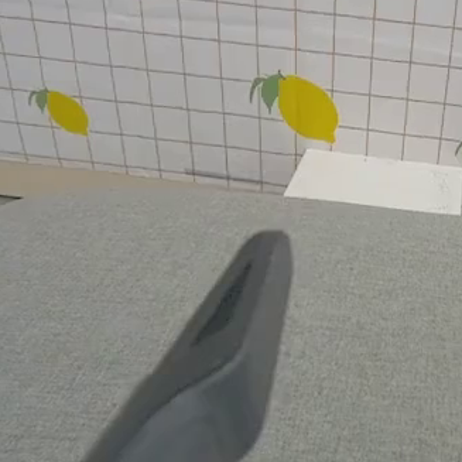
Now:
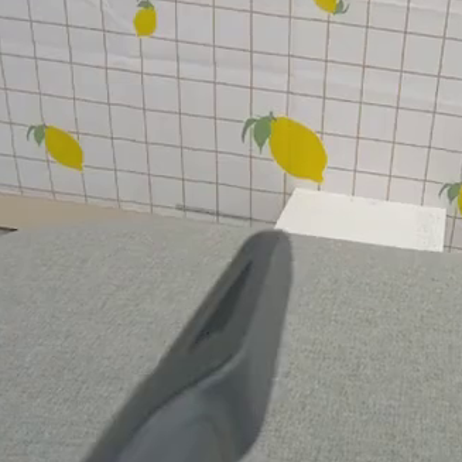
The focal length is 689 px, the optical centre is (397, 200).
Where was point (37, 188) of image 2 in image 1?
[42, 156]
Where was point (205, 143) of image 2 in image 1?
[212, 104]
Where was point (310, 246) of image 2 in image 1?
[323, 212]
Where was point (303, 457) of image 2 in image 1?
[321, 448]
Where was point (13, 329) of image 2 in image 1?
[5, 310]
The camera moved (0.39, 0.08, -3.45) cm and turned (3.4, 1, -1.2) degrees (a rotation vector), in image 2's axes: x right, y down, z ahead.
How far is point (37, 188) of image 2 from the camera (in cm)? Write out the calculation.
Same point in image 1: (42, 156)
Lens distortion: small
With the camera's turn undone = (42, 156) rotated by (-3.4, -1, 1.2) degrees = (28, 189)
Shift in x = 28 - 37 = -9 px, too small to triangulate
Estimated depth ≈ 104.0 cm
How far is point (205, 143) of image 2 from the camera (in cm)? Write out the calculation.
Same point in image 1: (212, 104)
Lens distortion: small
With the camera's turn undone = (212, 104) rotated by (-3.4, -1, 1.2) degrees = (202, 141)
Shift in x = 202 - 205 = -3 px, too small to triangulate
Estimated depth ≈ 97.7 cm
